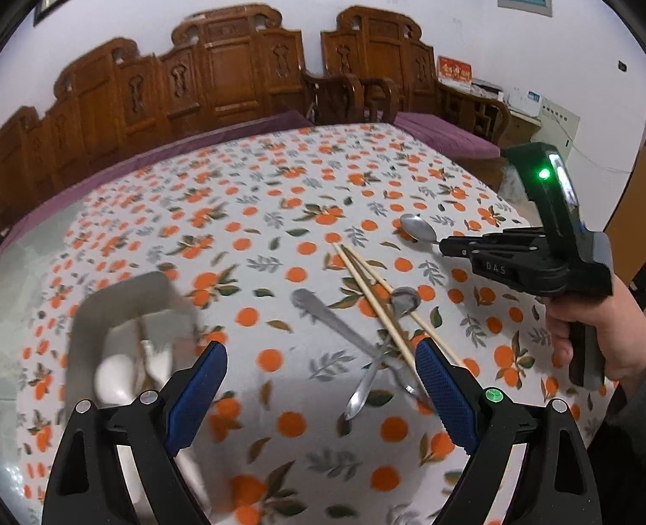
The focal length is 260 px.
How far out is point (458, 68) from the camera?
115.3 cm

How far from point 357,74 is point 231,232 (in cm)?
126.4

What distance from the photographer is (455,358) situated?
20.0cm

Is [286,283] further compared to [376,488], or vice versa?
[286,283]

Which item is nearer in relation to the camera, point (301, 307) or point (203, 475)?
point (203, 475)

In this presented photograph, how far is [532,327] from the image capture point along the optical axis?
216mm

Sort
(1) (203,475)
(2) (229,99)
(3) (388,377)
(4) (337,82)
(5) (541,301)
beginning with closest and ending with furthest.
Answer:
(1) (203,475), (3) (388,377), (5) (541,301), (4) (337,82), (2) (229,99)

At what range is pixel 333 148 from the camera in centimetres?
51.3

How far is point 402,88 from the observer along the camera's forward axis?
3.892 ft

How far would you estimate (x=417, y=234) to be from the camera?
0.29 meters

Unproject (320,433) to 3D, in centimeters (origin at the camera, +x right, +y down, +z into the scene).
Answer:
(-0.2, 12.5, 16.1)

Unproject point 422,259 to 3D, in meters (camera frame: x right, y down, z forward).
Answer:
(0.115, -0.004, 0.286)

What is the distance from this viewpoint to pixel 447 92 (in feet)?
3.73

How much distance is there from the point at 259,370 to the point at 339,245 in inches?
6.55

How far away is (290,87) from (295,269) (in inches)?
45.30

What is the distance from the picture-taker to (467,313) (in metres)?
0.23

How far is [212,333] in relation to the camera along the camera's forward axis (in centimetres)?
21.8

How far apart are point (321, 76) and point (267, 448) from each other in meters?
1.13

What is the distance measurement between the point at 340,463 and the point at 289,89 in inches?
52.58

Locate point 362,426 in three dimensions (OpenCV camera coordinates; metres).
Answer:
(0.029, 0.121, 0.165)

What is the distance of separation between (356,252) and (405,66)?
144.9 cm

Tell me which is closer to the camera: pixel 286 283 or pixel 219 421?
pixel 219 421

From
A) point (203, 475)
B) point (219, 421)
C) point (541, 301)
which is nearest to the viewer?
point (203, 475)
